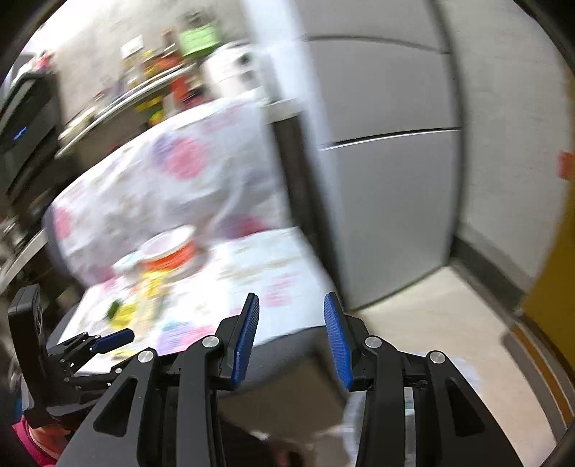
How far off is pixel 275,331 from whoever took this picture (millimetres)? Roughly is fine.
~270 mm

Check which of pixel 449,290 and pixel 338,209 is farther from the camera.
pixel 449,290

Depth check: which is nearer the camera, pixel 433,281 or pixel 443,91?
pixel 443,91

